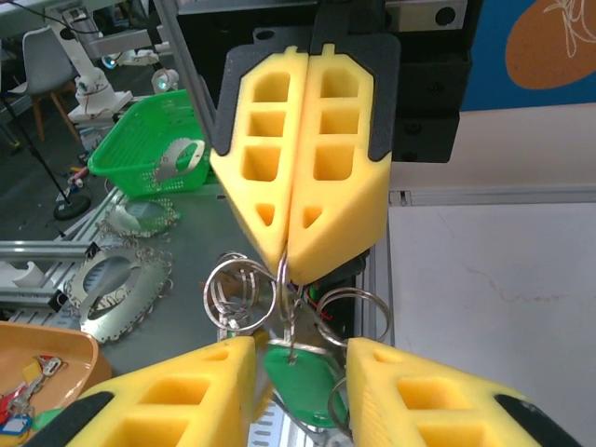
Ranking pixel column 188, row 118 and pixel column 177, row 275 by depth, the farther comes out as pixel column 188, row 118.
Pixel column 186, row 204 lies at roughly 77.7 cm from the camera.
The depth of pixel column 448, row 380 is 6.8 cm.
The estimated depth of pixel column 90, row 222 from the camera is 79.3 cm.
In terms of distance to the camera, between pixel column 15, row 192 and pixel column 158, row 246 the larger belongs to pixel column 15, row 192.
In the real scene, pixel column 158, row 246 and pixel column 188, row 118 are separated by 47.8 cm, point to point.
